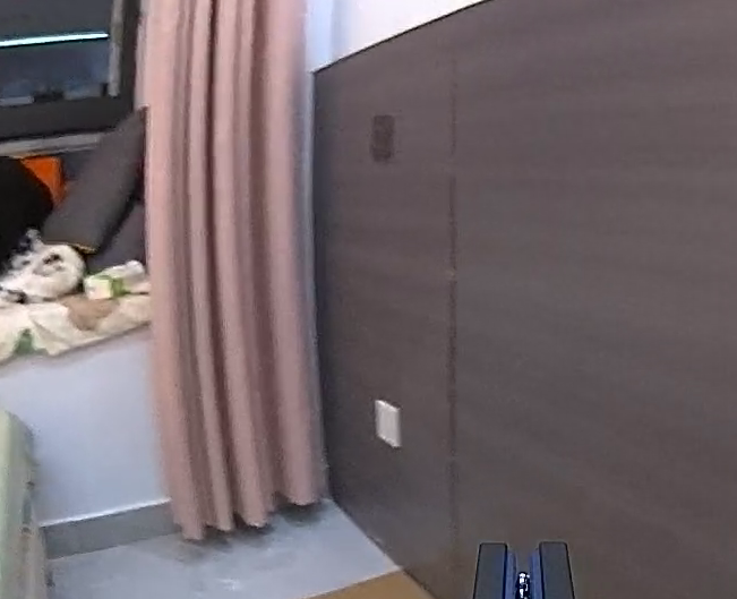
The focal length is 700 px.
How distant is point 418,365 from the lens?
4.477 feet

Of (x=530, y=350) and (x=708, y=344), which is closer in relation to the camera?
(x=708, y=344)

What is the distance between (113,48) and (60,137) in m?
0.39

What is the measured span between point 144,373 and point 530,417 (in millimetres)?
1072

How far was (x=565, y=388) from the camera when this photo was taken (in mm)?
959

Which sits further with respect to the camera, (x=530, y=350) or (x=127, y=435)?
(x=127, y=435)

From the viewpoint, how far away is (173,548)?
170.8 centimetres

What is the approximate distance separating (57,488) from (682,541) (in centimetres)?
150.7

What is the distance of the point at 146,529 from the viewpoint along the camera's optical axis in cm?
174.4

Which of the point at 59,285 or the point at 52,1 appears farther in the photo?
the point at 52,1

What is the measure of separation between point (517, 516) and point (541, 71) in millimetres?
707

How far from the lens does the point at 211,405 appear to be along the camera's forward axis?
5.383ft

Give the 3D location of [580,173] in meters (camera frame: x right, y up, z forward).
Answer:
(0.279, 0.174, 0.902)

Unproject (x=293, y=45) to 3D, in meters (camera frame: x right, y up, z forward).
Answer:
(-0.203, 0.622, 1.642)

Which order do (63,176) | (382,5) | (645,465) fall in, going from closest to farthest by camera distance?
1. (645,465)
2. (382,5)
3. (63,176)

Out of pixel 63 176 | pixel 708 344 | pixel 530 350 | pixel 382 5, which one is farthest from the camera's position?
pixel 63 176

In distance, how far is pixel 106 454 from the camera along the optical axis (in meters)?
1.70

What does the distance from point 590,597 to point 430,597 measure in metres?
0.57

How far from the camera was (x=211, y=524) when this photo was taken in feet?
5.56

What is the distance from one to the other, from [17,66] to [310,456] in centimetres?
182.6

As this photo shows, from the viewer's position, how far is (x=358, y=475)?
67.35 inches

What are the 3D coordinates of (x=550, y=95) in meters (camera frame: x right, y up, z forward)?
(0.249, 0.296, 0.945)

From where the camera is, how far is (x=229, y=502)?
66.72 inches
